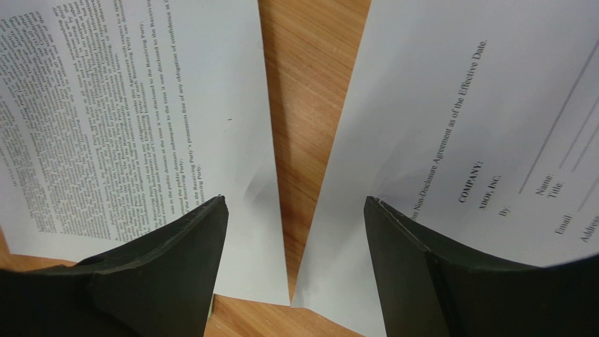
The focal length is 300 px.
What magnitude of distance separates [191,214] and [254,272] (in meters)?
0.093

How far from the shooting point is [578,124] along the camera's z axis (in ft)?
0.384

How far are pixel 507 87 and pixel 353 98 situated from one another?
0.063m

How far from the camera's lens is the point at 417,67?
0.131 meters

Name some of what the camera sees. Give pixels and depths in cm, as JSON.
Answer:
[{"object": "signature sheet", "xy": [478, 105], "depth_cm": 12.7}, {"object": "printed sheet", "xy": [105, 105], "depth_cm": 19.8}]

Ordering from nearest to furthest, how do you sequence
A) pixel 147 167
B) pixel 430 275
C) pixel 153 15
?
pixel 430 275, pixel 153 15, pixel 147 167

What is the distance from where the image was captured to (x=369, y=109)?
143mm

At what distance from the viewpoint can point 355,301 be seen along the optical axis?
172 mm

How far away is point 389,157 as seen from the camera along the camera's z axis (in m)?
0.146

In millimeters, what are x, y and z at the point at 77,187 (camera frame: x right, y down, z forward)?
(-168, 16, 230)

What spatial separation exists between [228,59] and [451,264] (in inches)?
5.61

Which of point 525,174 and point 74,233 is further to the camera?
point 74,233

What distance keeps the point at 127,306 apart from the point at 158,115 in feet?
0.480

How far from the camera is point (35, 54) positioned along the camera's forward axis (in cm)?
20.9

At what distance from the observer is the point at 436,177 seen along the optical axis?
140 millimetres

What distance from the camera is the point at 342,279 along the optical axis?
17.1 centimetres

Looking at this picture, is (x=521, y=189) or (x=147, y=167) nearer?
(x=521, y=189)

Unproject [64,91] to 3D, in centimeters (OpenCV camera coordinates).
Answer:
(-16.1, -5.3, 20.8)
